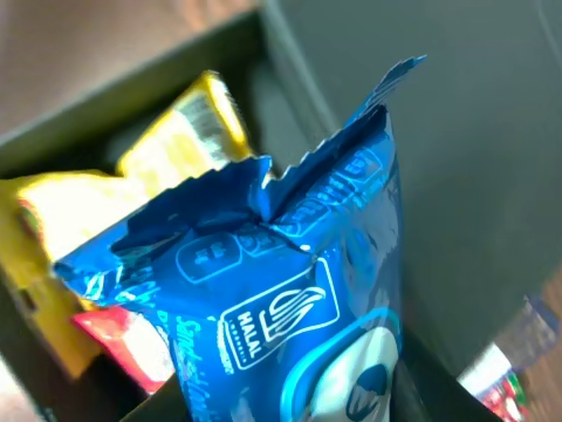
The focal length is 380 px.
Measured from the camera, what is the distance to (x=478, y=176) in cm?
19.2

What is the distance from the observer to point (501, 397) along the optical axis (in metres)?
0.249

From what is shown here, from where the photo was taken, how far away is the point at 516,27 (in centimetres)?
21.0

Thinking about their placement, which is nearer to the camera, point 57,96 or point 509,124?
point 509,124

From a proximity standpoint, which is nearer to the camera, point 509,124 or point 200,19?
point 509,124

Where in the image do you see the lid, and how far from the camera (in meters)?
(481, 154), 0.193 meters

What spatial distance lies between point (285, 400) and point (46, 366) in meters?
0.194

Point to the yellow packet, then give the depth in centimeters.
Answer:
(61, 204), 20.6 centimeters

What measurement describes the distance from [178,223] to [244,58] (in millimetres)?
194

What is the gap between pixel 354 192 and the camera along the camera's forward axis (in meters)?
0.061

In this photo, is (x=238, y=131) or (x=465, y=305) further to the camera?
(x=238, y=131)

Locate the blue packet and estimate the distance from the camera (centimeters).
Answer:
[283,270], 5.4 centimeters

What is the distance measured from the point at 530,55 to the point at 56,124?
259mm

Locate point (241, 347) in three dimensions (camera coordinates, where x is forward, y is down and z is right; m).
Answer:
(0.052, 0.019, -0.005)

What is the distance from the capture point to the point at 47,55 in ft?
0.786

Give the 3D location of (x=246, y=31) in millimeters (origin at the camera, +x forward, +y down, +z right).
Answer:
(185, -87, -17)

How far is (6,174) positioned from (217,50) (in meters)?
0.133

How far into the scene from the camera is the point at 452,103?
0.188 meters

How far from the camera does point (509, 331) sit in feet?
0.792

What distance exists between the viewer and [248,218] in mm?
61
